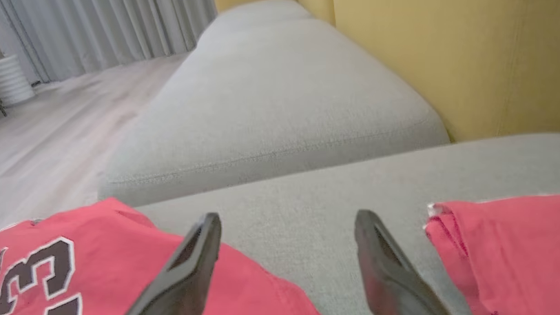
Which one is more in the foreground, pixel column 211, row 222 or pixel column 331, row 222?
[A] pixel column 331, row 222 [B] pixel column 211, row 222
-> B
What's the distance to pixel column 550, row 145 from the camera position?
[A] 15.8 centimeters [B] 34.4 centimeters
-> B
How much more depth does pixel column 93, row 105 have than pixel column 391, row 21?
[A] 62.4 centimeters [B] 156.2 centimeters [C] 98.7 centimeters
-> B
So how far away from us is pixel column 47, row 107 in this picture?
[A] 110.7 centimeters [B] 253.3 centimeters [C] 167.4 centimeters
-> B
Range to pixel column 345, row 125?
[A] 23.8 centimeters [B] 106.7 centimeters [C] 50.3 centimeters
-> C
